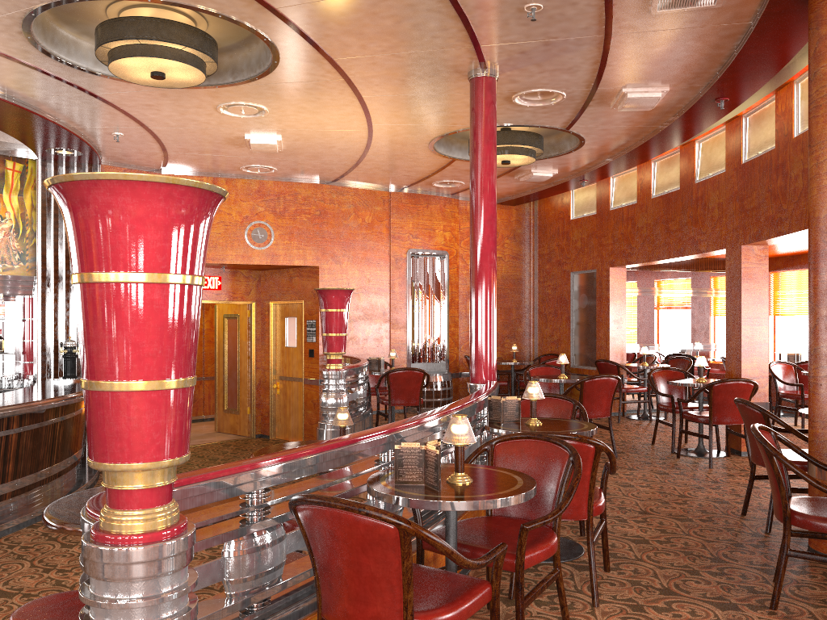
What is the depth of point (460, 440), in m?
2.633
